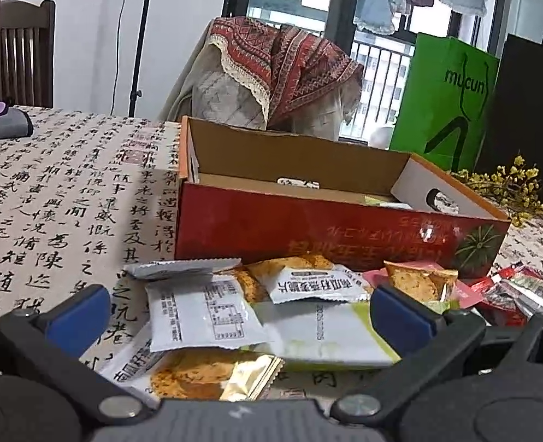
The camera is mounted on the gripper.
1. From the camera, how far is the spot at (318, 269)? Don't use digits.
twenty-eight centimetres
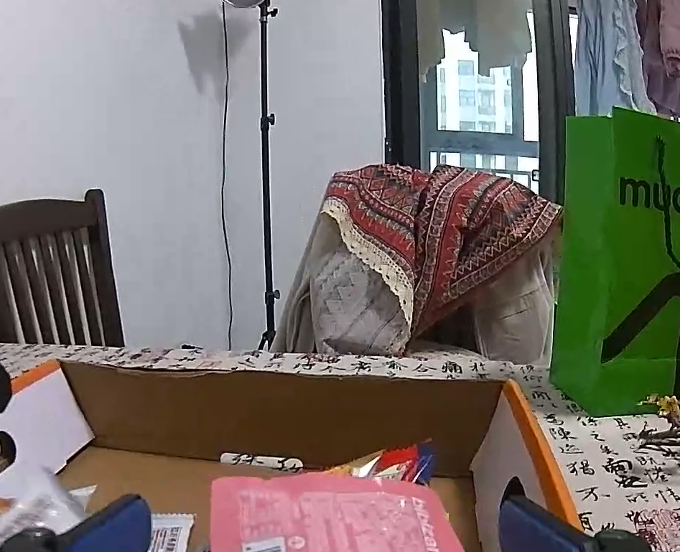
2. From the camera, how far is the spot at (103, 56)? Don't use digits.
one hundred nineteen centimetres
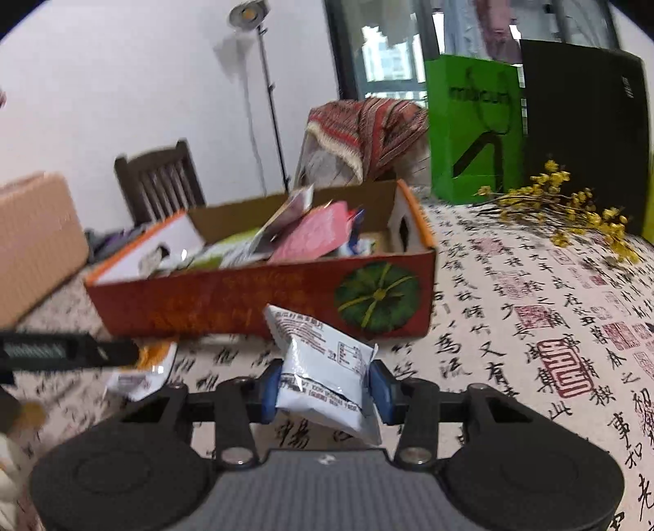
3. From the camera, how far is the spot at (444, 415)? Don't use digits.
nine centimetres
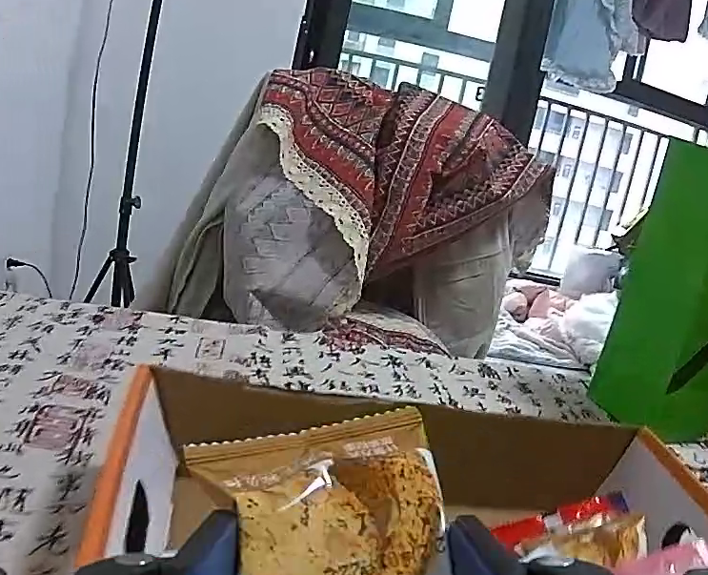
4. From the camera, how far is the spot at (51, 93)? Don't use digits.
one hundred sixty-one centimetres
